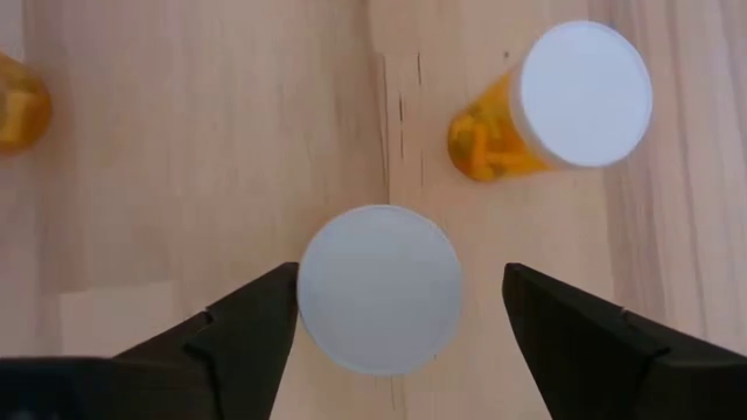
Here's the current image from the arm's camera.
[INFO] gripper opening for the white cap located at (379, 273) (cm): 4
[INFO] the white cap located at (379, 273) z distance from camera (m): 0.10
